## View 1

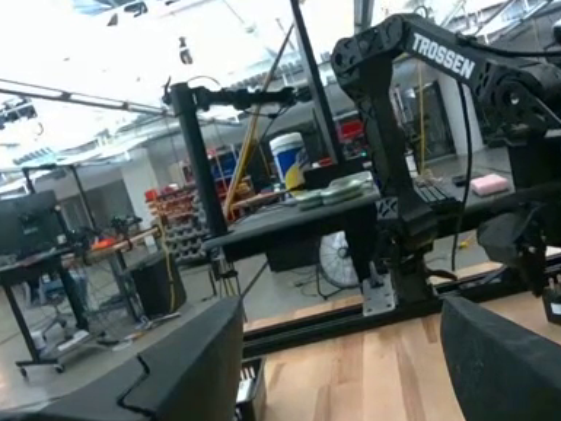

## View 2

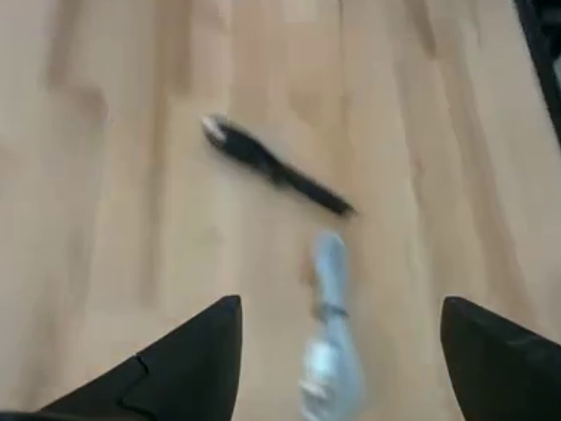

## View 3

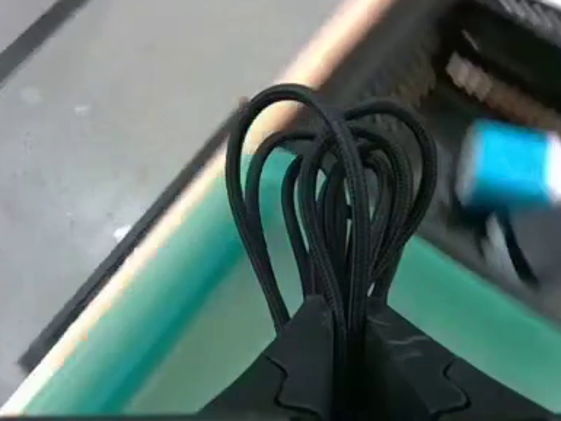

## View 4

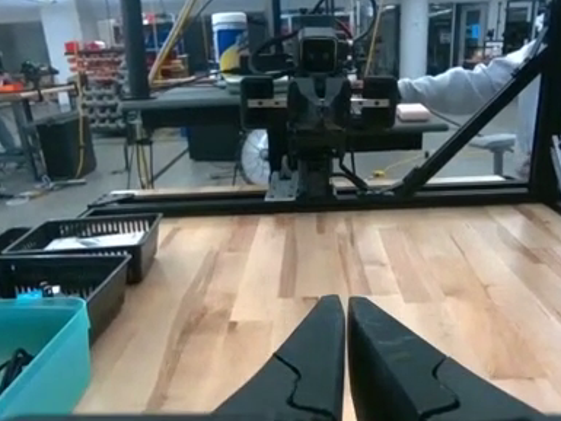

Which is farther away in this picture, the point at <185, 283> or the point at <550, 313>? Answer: The point at <185, 283>
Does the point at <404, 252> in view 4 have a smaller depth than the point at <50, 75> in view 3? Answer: Yes
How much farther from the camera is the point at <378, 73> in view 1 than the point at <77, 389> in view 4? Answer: 31.3 cm
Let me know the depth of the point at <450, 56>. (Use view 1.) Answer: 56.0 cm
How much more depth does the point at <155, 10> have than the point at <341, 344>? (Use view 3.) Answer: 130.2 cm
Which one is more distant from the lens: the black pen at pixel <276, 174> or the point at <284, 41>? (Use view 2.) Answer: The point at <284, 41>
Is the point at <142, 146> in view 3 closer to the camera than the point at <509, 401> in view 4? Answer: No
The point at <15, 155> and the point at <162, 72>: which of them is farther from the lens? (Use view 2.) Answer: The point at <162, 72>
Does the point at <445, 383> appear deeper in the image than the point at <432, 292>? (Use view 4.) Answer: No
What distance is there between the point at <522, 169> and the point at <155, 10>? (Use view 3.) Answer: 138.3 cm
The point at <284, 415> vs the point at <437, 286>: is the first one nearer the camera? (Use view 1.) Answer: Yes
